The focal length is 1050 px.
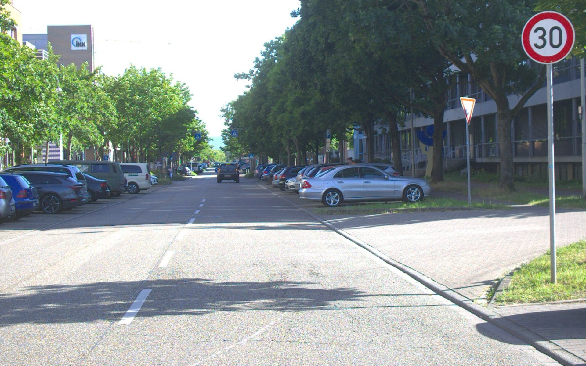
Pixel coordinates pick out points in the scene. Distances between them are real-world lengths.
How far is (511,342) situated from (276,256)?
8898mm

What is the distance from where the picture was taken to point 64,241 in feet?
74.2

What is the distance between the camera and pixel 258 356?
860 cm

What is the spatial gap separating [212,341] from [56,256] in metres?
10.2

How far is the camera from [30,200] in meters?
31.0

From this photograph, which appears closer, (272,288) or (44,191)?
(272,288)

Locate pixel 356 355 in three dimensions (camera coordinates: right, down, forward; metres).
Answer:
(0.54, 1.44, 8.56)

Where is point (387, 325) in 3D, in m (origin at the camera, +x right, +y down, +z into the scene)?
(0.95, 1.44, 10.36)

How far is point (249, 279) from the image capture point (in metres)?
14.5

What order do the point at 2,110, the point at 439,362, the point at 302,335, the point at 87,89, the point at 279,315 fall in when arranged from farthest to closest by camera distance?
the point at 87,89 > the point at 2,110 > the point at 279,315 > the point at 302,335 > the point at 439,362

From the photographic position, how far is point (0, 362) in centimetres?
864

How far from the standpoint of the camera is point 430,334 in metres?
9.79

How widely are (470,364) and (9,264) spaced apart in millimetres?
10973

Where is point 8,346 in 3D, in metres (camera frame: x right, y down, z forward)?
(-2.54, 1.49, 9.37)

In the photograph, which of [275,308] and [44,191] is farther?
[44,191]

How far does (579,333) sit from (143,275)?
24.6 ft

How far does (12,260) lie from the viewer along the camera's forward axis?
18441 millimetres

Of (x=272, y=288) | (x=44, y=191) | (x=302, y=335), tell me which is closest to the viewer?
(x=302, y=335)

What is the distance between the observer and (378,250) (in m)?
19.3

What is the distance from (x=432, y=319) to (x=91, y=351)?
11.9ft

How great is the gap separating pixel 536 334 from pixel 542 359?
3.04 feet

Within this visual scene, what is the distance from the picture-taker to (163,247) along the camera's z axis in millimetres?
19992

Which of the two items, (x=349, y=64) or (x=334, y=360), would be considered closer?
(x=334, y=360)
